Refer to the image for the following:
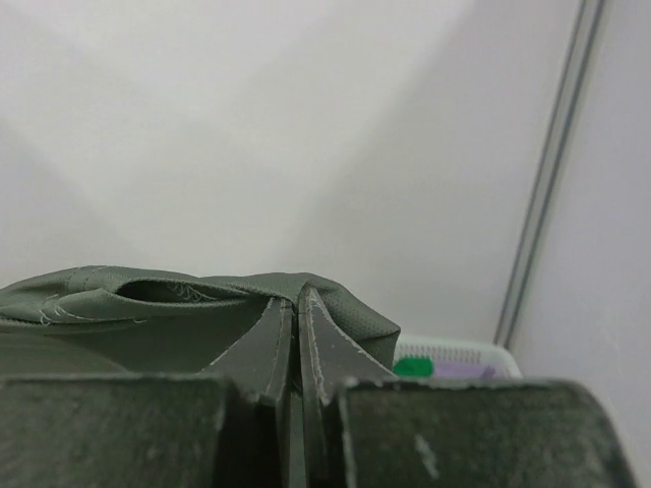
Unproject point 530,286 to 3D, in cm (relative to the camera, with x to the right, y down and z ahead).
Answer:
(36.2, 7.5, 79.5)

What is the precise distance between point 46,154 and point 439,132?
67.2cm

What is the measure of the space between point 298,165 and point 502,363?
0.509m

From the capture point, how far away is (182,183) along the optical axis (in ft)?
2.486

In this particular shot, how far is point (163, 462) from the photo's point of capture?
30 millimetres

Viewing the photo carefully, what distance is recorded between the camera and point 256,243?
0.807 meters

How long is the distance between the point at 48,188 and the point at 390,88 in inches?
24.57

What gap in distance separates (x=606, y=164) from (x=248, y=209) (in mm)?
541

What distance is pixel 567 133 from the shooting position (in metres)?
0.692

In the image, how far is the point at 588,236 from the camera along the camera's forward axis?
0.635m

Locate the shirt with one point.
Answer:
[126,306]

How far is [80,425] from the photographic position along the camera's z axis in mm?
31

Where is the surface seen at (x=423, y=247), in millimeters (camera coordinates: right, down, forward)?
(176, 6, 803)

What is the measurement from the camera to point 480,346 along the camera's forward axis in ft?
2.736

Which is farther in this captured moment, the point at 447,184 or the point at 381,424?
the point at 447,184

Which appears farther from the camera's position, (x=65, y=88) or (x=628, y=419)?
(x=65, y=88)

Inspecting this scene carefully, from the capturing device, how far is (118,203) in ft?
2.551

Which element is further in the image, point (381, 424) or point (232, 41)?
point (232, 41)
